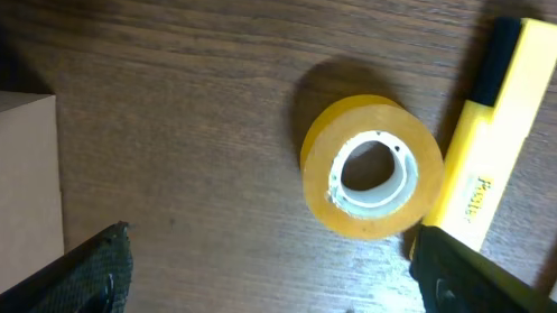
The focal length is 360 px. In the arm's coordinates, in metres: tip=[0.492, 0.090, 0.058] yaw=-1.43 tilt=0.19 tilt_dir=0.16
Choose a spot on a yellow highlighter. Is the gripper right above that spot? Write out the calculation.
Yellow highlighter: at (499, 111)
Where the gripper would land: (276, 154)
Error right in the picture ≈ 0.083 m
Error up in the picture ≈ 0.025 m
Picture right, in the arm's axes = (cos(yaw), sin(yaw)) = (cos(-1.43), sin(-1.43)) = (0.140, -0.990)
Picture up, in the arm's axes = (-sin(yaw), cos(yaw)) = (0.990, 0.140)
Move = error right × picture right + error up × picture up = 0.083 × (0.140, -0.990) + 0.025 × (0.990, 0.140) = (0.036, -0.079) m
Goal = tip + move = (0.492, 0.090) + (0.036, -0.079) = (0.528, 0.011) m
Distance to move = √(0.036² + (-0.079)²) = 0.087 m
Lined up (within 0.02 m)? 0.087 ≥ 0.02, so no
